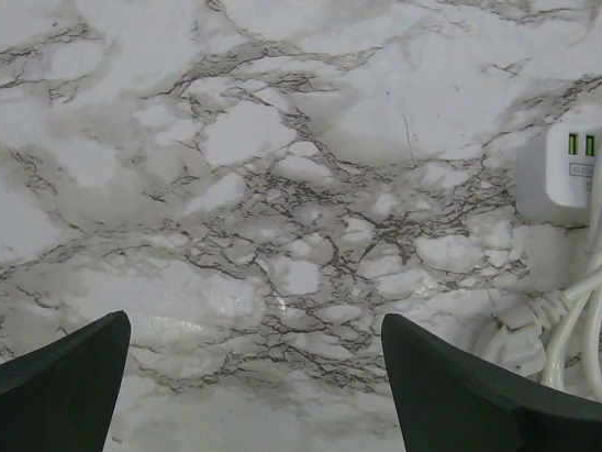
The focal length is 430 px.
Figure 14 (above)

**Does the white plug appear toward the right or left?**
right

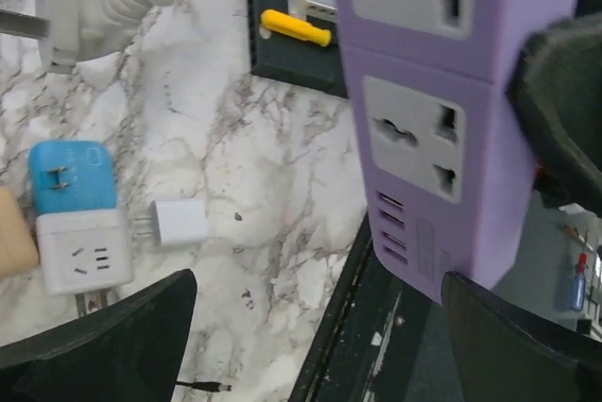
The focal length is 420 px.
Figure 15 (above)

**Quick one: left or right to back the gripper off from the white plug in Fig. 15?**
right

